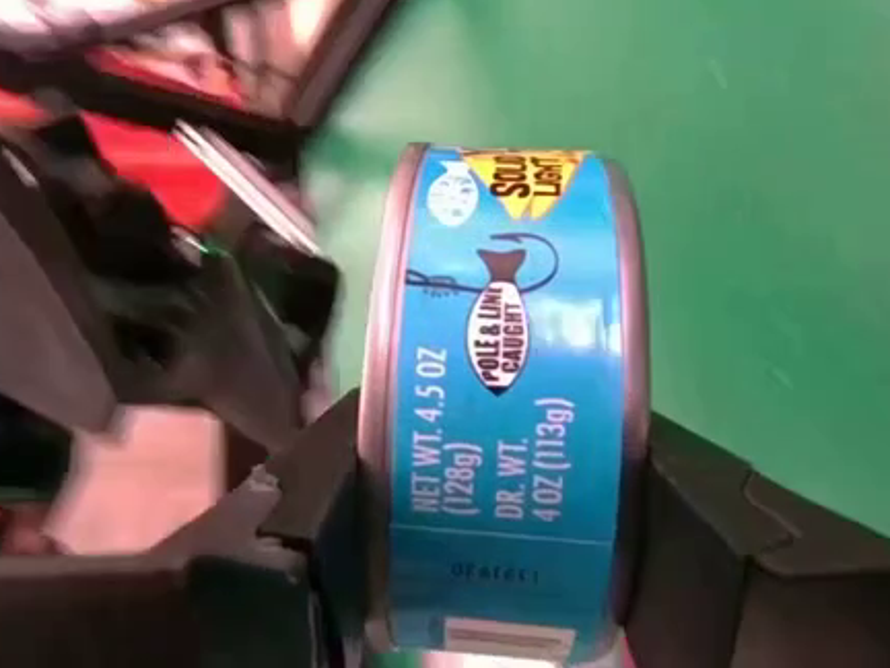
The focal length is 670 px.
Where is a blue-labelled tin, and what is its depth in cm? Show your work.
Location: (505, 388)
Edges: (363, 393), (647, 411)
Size in pixels = sqrt((647 - 363)**2 + (411 - 393)**2) = 285 px
True size ~ 3.4 cm
Depth = focal length * true size / size in pixels = 670 * 3.4 / 285 = 8.0 cm
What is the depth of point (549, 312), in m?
0.081
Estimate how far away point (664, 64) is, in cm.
30.0
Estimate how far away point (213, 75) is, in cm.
57.5
